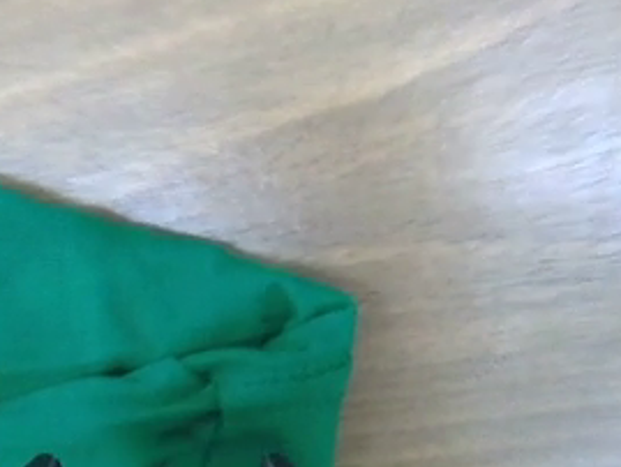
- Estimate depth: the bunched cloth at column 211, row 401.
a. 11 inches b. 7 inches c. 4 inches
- b.
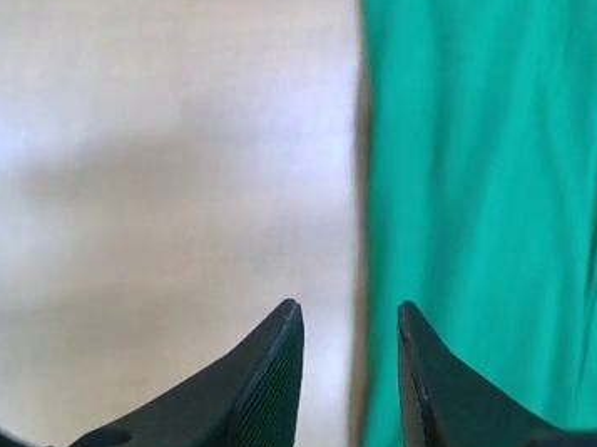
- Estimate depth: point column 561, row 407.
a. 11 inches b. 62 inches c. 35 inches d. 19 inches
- a.
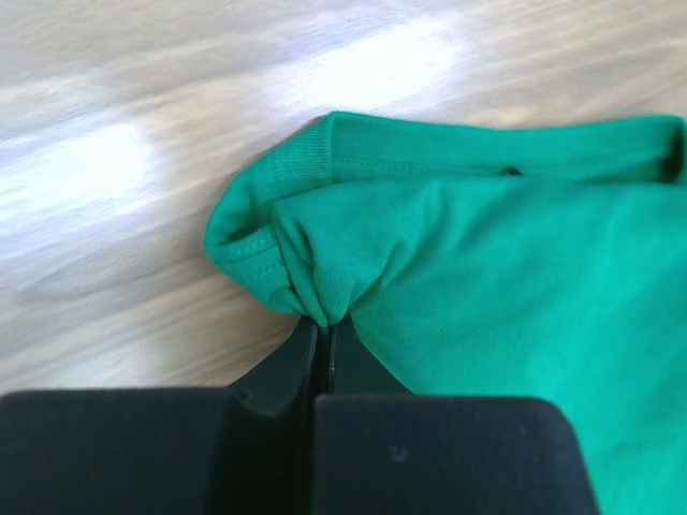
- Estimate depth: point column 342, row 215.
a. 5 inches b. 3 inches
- a.
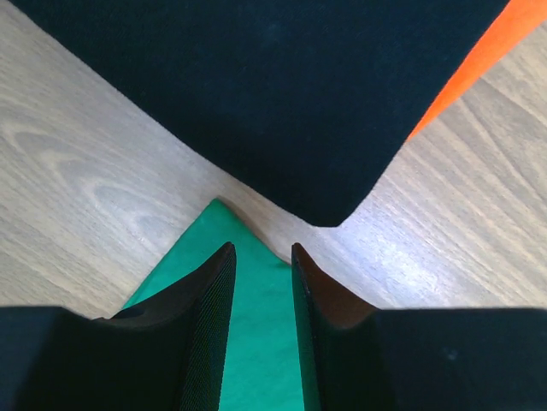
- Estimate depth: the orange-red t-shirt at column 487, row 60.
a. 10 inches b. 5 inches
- b.
